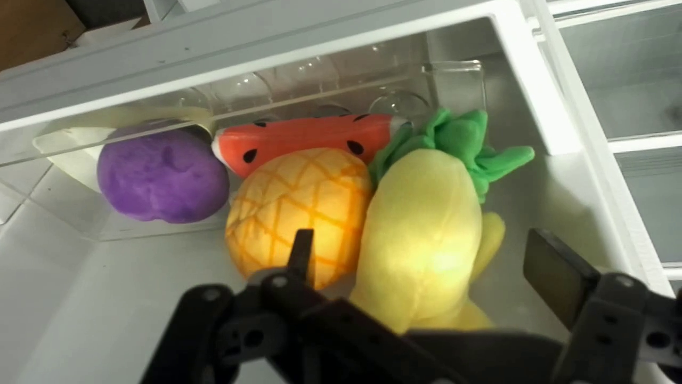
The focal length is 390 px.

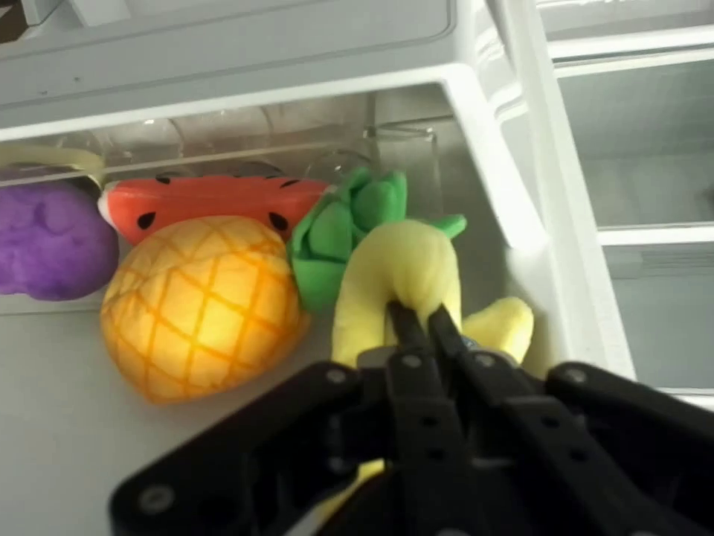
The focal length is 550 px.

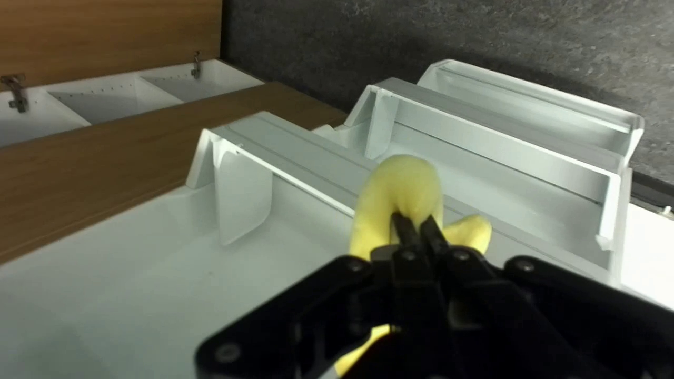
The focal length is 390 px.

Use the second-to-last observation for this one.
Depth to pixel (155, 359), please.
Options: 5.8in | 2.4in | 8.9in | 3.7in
8.9in

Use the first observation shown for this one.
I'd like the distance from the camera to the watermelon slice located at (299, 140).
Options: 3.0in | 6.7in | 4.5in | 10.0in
10.0in

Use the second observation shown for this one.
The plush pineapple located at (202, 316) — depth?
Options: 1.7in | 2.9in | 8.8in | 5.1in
8.8in

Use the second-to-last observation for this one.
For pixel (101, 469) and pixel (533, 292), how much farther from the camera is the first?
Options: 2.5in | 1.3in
2.5in

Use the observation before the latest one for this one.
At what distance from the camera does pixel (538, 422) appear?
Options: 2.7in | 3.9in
3.9in

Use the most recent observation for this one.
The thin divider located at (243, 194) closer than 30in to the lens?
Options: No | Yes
Yes

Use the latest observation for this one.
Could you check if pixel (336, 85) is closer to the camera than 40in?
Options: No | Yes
No

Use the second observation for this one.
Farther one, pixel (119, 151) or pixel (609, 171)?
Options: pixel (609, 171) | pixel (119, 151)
pixel (609, 171)

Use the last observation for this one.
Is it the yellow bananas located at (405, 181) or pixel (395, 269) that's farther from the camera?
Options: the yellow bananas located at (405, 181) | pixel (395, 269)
the yellow bananas located at (405, 181)

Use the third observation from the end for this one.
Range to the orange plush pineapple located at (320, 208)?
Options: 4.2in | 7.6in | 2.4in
7.6in

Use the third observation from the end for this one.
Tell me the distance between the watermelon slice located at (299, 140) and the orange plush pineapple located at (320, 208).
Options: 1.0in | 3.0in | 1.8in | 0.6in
3.0in

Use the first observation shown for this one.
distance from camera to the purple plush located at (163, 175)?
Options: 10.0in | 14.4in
10.0in

